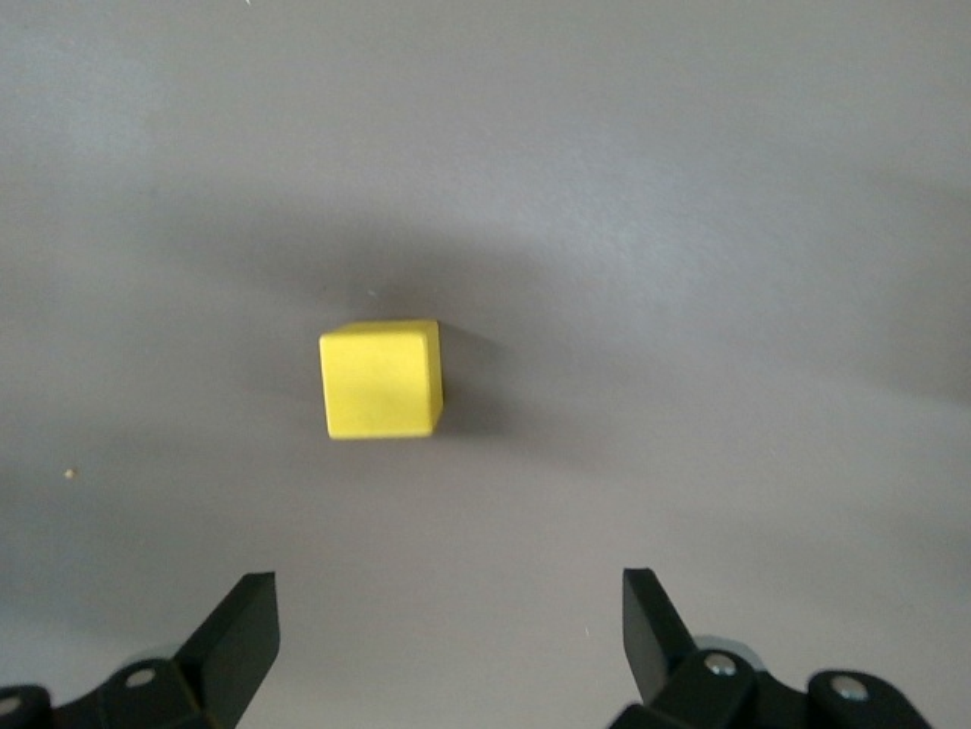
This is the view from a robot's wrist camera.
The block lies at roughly 26.6 cm from the camera.
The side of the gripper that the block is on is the left.
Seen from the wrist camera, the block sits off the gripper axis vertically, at 4.8 cm up.
